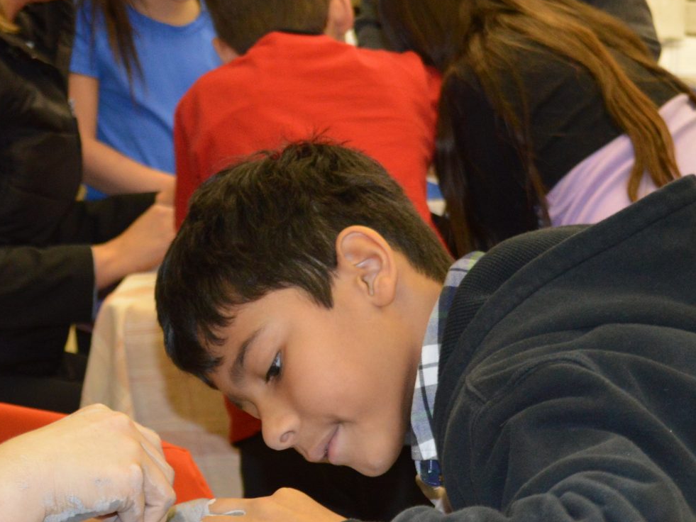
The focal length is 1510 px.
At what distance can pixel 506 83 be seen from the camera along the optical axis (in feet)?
7.68

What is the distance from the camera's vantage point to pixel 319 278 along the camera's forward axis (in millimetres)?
1460

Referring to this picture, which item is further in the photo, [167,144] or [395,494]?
[167,144]

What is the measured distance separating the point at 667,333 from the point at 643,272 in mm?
87

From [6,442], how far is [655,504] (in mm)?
520

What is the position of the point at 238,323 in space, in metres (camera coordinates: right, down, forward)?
(-0.11, 0.06, 1.46)

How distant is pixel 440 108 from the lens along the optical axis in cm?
242

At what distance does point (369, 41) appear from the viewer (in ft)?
10.5

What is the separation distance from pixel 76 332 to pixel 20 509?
7.51ft

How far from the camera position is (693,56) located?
12.1ft

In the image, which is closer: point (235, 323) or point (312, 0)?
point (235, 323)

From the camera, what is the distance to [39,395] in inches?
101

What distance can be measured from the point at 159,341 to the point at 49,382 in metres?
0.24

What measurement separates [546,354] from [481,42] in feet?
4.21

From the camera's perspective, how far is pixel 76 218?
2.88 meters

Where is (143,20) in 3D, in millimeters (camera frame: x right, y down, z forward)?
(-441, -518, 3259)

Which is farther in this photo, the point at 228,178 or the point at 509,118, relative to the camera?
the point at 509,118

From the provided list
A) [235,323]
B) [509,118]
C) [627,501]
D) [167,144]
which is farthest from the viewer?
[167,144]

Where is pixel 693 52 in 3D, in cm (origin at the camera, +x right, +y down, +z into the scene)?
(81, -49, 374)

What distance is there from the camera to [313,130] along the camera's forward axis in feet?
8.14

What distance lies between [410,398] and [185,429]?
47.3 inches

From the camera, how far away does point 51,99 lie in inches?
104

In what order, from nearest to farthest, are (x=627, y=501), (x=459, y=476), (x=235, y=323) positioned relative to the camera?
(x=627, y=501) → (x=459, y=476) → (x=235, y=323)
